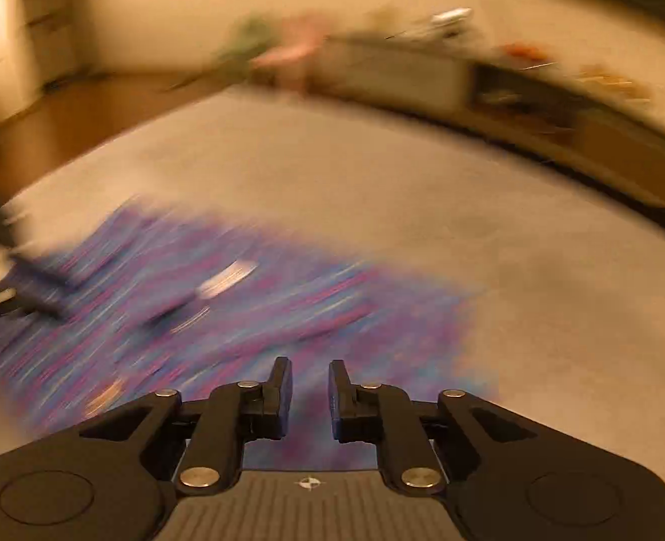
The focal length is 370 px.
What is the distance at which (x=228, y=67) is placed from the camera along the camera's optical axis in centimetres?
211.1

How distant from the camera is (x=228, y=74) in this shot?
214.4cm

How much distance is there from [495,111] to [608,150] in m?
0.471

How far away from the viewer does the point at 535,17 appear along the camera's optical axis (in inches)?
44.39

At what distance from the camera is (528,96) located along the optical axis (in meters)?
1.259

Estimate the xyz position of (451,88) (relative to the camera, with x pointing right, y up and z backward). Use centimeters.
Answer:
(46.3, 69.7, -127.8)

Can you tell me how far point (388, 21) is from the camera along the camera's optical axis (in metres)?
1.548

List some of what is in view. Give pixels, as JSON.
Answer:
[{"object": "plaid shirt", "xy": [264, 325]}]

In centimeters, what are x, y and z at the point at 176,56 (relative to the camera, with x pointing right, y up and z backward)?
(-126.4, 179.8, -257.3)

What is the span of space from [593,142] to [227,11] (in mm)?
2321

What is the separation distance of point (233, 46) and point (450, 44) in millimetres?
1460

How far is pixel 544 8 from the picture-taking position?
3.539 ft

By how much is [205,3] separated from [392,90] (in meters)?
1.769

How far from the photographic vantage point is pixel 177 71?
8.744 feet

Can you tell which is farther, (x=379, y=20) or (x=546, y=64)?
(x=379, y=20)

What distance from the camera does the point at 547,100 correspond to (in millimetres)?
1212

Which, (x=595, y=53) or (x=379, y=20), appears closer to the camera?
(x=595, y=53)
